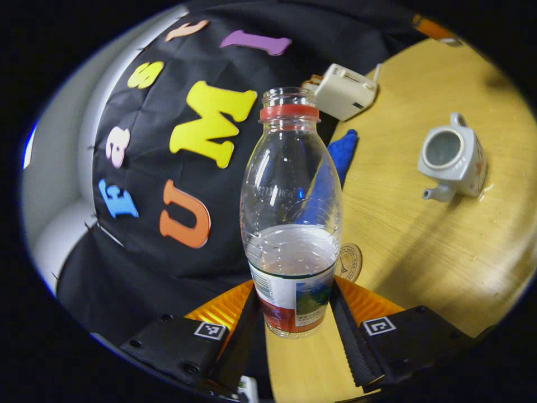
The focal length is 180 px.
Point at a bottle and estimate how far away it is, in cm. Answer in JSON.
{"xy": [289, 205], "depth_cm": 8.3}
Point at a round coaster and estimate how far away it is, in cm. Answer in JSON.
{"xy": [349, 262], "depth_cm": 28.0}
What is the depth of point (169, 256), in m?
0.671
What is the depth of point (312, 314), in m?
0.107
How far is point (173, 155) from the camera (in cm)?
56.5
